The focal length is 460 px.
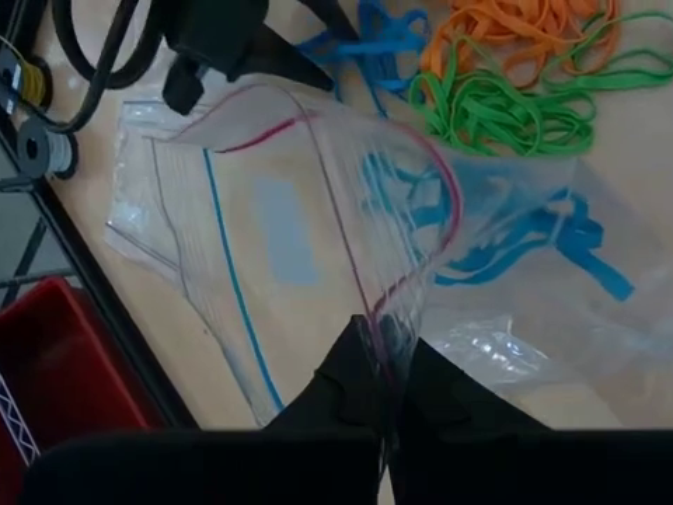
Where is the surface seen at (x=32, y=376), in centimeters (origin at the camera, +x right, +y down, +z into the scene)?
(-88.3, 36.1, 131.3)

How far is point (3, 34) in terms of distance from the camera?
549mm

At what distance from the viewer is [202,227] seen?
0.436 metres

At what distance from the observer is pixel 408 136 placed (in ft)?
1.034

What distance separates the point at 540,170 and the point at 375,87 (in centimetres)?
12.9

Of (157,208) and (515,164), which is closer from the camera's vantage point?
(515,164)

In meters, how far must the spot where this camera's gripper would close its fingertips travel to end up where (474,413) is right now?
0.048

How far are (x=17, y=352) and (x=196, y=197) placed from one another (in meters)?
1.231

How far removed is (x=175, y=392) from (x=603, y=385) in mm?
405

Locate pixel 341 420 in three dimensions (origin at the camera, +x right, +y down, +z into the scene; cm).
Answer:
(0.1, 2.2, 6.0)

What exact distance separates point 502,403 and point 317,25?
341mm

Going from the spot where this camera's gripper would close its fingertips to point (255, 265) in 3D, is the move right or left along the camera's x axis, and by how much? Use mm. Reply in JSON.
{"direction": "left", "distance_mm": 83}

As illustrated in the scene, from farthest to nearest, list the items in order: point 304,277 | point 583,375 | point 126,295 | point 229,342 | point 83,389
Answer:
point 83,389, point 126,295, point 229,342, point 304,277, point 583,375

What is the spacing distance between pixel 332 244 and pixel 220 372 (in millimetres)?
190

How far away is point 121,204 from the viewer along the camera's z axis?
496 millimetres

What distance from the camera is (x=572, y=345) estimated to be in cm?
27.7

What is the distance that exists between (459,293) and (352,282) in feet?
0.277

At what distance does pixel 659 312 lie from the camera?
0.251m

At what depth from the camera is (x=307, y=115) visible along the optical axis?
1.175 ft

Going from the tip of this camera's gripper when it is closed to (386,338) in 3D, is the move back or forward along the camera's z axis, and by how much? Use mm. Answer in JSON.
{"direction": "back", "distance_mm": 18}

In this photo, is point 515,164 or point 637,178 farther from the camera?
point 515,164

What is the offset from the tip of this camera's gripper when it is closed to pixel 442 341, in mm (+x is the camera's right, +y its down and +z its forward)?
(64, 43, 212)

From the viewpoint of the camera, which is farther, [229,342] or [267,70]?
[229,342]

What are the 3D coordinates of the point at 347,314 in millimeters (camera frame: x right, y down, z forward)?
(8, 50, 362)

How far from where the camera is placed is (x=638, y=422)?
0.264 m

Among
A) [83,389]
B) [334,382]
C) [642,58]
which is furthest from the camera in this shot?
[83,389]

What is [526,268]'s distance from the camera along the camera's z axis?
286 mm
